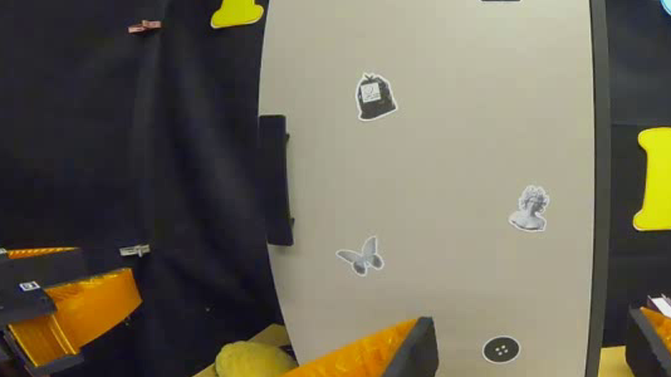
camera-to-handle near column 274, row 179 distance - 36.7 centimetres
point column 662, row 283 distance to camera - 74.1 centimetres
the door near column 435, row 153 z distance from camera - 33.8 centimetres
